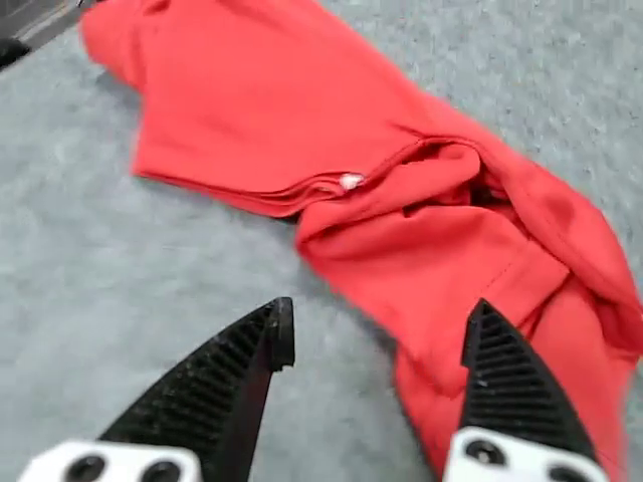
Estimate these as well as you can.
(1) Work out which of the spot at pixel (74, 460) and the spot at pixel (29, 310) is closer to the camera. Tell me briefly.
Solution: The spot at pixel (74, 460) is the nearer one.
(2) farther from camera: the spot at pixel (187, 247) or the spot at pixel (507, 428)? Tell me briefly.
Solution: The spot at pixel (187, 247) is the farther one.
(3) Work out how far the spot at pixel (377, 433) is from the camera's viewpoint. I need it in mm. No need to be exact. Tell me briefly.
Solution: It's about 181 millimeters away.
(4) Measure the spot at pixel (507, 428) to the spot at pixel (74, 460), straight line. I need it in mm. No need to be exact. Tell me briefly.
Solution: approx 69 millimeters
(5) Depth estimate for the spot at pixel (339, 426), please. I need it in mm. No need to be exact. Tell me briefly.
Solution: It's about 183 millimeters away.
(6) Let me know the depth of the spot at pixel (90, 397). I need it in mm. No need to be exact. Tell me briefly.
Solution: Close to 191 millimeters.
